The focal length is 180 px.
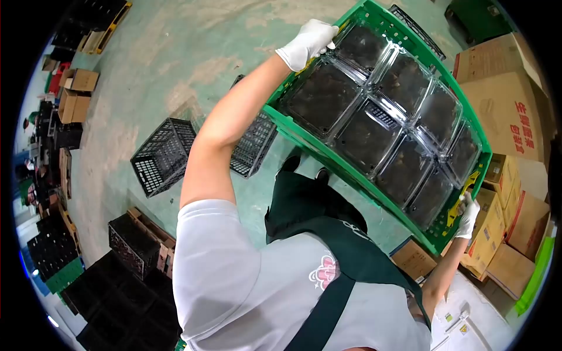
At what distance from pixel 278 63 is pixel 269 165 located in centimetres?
108.1

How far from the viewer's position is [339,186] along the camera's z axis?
1.298 meters

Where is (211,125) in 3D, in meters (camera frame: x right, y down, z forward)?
(-0.104, -0.075, 0.223)

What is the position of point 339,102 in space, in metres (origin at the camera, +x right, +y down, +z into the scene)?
(0.112, -0.166, 0.352)

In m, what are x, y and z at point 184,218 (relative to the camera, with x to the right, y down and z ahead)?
(-0.117, 0.044, 0.178)

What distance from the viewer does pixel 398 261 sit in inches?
48.43

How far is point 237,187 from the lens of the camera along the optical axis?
1234 mm

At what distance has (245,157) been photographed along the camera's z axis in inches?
50.25

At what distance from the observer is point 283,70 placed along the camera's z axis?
9.23 inches

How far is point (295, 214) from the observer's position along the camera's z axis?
426 mm

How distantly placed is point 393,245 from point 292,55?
64.44 inches

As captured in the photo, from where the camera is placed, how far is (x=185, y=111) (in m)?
1.196

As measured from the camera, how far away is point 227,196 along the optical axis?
212 mm

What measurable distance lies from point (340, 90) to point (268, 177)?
1.010 m

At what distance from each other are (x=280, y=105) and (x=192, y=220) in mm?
278

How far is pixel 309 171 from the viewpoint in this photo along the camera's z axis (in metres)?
1.314
